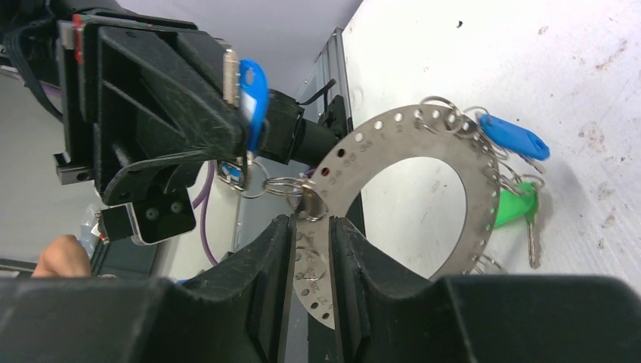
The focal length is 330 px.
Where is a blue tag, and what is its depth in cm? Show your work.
Location: (515, 138)
Edge pixels: (509, 150), (518, 126)
Apparent span = √((518 − 509)² + (150 − 126)²) = 26 px
Real span ≈ 1.4 cm
Distance from the camera = focal length × real span ÷ apparent span = 330 × 1.4 ÷ 26 = 17.8 cm
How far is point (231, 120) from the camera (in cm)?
12.0
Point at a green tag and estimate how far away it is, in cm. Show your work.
Location: (515, 204)
Edge pixels: (509, 191), (519, 217)
Apparent span = √((519 − 509)² + (217 − 191)²) = 28 px
Real span ≈ 1.7 cm
Distance from the camera = focal length × real span ÷ apparent span = 330 × 1.7 ÷ 28 = 20.0 cm
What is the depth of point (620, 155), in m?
0.181
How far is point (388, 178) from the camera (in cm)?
36.8
